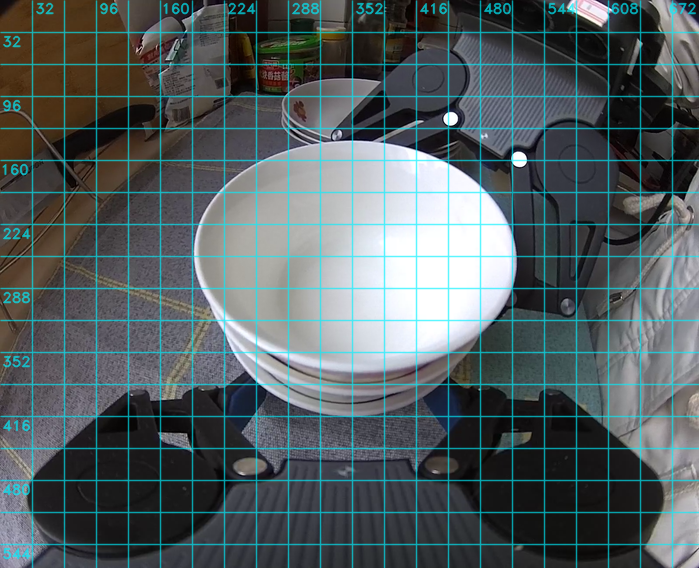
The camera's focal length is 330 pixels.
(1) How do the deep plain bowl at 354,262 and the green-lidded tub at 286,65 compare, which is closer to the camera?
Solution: The deep plain bowl
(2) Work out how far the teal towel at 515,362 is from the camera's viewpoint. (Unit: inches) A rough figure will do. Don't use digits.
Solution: Seven inches
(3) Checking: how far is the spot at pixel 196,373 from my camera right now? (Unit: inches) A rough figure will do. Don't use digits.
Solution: Six inches
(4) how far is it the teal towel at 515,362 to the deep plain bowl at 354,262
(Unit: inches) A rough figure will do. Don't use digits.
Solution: Five inches
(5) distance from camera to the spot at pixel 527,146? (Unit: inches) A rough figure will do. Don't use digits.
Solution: Five inches
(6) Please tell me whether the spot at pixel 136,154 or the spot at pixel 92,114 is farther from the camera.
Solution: The spot at pixel 136,154
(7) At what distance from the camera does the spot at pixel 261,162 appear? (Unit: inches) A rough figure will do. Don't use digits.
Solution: Five inches
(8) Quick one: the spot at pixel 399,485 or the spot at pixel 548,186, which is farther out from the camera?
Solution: The spot at pixel 548,186
